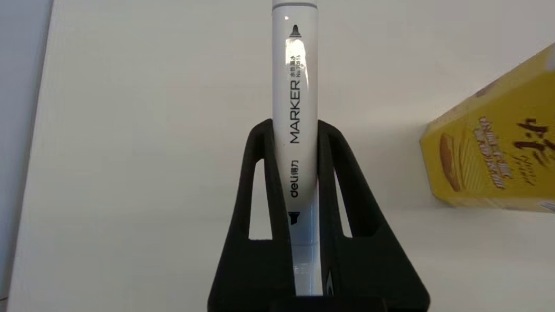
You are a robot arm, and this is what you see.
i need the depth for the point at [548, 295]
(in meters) 0.222 m.
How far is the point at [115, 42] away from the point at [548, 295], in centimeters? Just about 37.0 cm.
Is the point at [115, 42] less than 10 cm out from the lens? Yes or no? no
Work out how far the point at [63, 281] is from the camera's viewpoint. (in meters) 0.257 m.
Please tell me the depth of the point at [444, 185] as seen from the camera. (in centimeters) It's roughly 20.9 cm from the lens.
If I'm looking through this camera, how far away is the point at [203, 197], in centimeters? About 25.5 cm from the camera.
